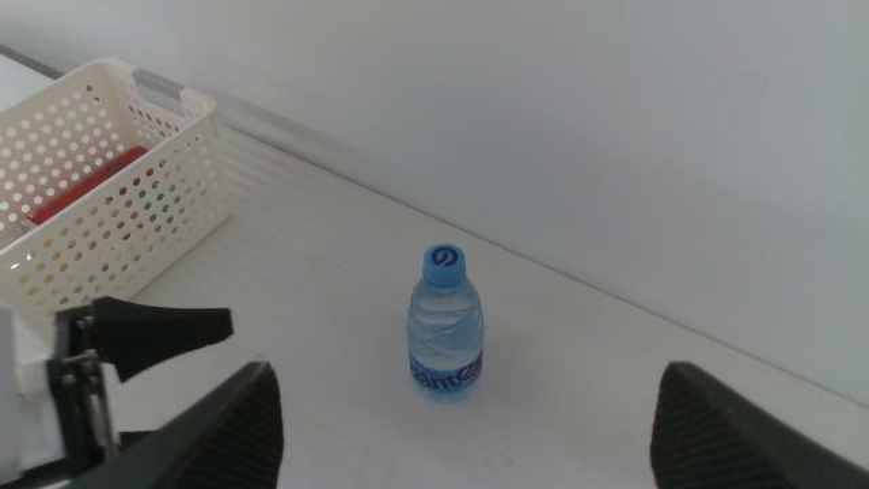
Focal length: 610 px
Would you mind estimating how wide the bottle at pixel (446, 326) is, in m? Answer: around 0.058m
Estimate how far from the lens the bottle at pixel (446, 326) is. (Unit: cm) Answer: around 46.4cm
